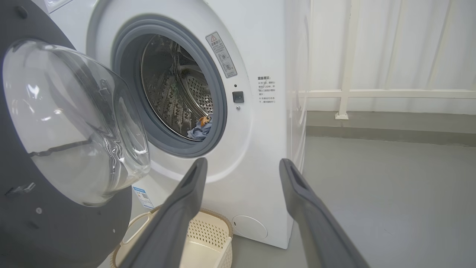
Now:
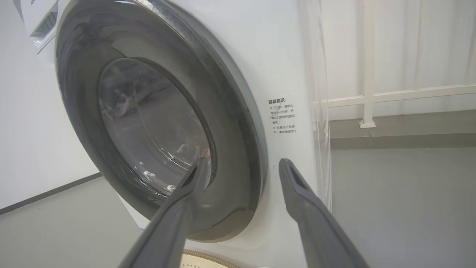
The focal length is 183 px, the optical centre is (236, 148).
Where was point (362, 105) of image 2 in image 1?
[339, 98]
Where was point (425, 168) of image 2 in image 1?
[383, 156]
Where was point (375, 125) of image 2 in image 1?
[347, 117]
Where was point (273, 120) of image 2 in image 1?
[259, 92]
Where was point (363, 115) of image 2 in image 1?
[339, 108]
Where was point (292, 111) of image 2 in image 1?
[273, 87]
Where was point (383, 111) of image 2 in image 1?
[357, 106]
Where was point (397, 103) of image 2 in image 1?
[369, 100]
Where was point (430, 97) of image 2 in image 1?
[397, 97]
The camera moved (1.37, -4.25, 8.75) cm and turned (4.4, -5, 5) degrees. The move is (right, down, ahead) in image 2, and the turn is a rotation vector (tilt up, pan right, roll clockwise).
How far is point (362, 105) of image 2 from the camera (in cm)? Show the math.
In image 1: (339, 98)
Lens distortion: small
Without the rotation = (339, 98) rotated by (-4.4, 5, -5) degrees = (354, 101)
Shift in x = 354 − 362 = -8 px, too small to triangulate
Depth by eye ≈ 99.4 cm
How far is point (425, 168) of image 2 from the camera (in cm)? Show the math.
In image 1: (383, 156)
Lens distortion: too large to triangulate
Depth by eye ≈ 71.5 cm
